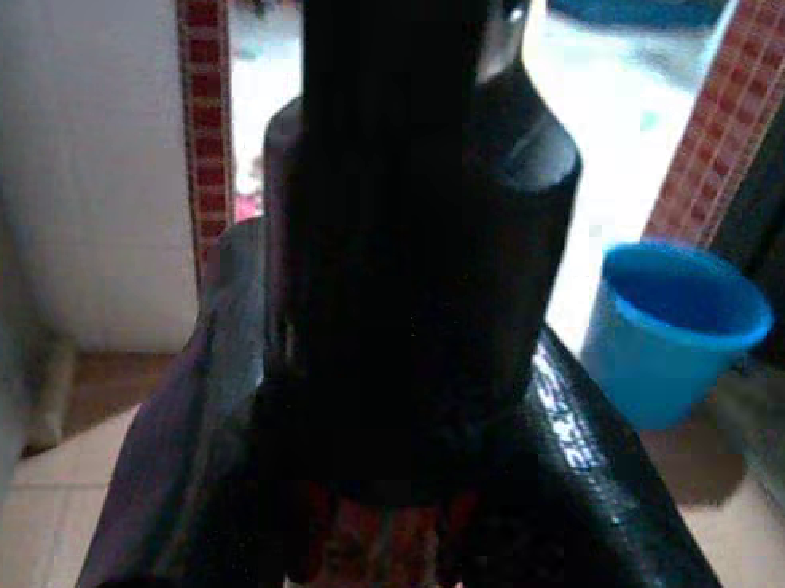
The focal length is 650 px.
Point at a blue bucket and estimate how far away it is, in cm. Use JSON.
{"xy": [644, 354], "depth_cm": 98.9}
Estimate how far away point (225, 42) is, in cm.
85.3
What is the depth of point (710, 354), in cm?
93.3
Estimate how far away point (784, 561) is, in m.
0.92
